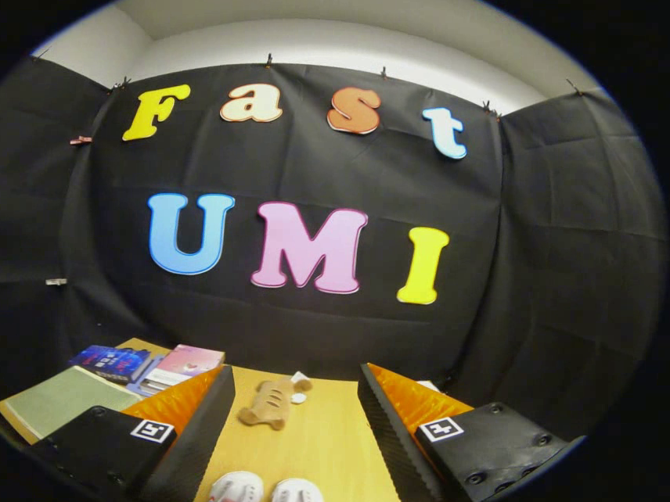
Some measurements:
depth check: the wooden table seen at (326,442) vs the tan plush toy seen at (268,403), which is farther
Looks like the tan plush toy.
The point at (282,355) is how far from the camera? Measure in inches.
Looks like 32.5 in.
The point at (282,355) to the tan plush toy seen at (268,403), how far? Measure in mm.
About 338 mm.
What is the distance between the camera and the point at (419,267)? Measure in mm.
Close to 875 mm.
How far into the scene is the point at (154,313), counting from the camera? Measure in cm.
The depth is 78.6 cm.
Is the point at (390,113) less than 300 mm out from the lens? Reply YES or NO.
NO
